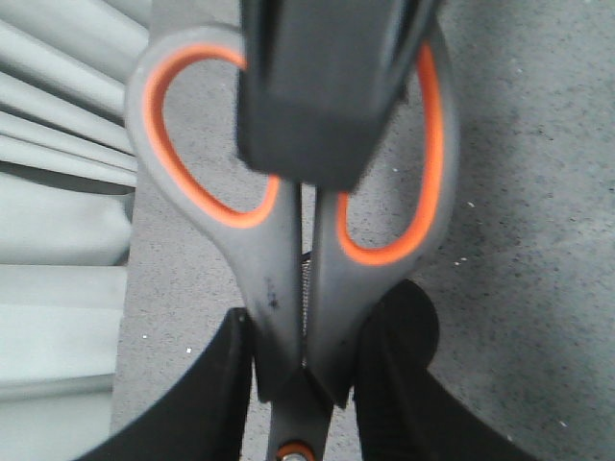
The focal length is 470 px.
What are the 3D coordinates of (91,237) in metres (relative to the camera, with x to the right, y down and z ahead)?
(-0.272, 0.033, 0.600)

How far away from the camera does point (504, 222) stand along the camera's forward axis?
1.124ft

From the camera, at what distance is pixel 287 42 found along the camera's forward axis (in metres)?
0.08

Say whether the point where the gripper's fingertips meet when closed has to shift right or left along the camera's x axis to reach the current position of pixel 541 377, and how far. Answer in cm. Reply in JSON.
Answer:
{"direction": "right", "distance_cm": 14.8}

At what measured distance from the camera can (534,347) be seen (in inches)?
12.17

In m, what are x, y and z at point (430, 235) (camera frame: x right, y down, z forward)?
(0.028, 0.006, 0.107)

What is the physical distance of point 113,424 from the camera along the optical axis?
0.52 meters

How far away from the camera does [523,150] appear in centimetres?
34.9

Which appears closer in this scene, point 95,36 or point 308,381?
point 308,381

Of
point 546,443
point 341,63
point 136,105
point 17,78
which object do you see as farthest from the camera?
point 17,78

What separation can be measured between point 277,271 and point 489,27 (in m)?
0.36

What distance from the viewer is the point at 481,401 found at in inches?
12.52

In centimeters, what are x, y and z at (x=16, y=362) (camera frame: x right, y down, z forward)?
(-28.7, 14.9, 47.1)

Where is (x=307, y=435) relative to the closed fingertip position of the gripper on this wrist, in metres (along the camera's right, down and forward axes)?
(0.000, 0.022, 0.001)

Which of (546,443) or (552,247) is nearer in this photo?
(546,443)

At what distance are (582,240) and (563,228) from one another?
0.046 ft

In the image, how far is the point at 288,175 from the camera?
92mm

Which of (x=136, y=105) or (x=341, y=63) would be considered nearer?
(x=341, y=63)

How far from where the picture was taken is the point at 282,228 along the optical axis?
106mm

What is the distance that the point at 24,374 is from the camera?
478mm

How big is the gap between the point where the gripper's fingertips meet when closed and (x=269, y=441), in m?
0.03

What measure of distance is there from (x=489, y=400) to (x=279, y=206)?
276 millimetres

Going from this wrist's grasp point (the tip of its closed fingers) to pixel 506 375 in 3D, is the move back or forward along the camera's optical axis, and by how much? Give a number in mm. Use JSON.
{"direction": "forward", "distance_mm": 197}

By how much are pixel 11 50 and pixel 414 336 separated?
0.54 meters

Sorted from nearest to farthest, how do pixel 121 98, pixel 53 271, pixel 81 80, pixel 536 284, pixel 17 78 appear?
1. pixel 536 284
2. pixel 53 271
3. pixel 17 78
4. pixel 81 80
5. pixel 121 98

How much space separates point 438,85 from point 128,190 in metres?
0.62

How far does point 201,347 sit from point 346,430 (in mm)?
181
